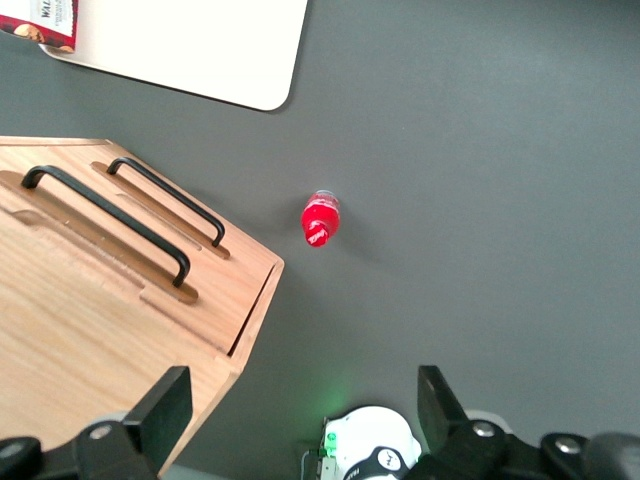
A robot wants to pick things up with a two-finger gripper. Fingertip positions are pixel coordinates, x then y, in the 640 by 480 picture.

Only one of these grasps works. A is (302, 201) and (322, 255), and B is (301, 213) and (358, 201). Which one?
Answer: A

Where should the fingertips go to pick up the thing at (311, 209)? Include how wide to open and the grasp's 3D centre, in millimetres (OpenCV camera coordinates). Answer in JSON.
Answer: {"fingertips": [[294, 218], [340, 226]], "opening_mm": 61, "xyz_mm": [-9, -23, 502]}

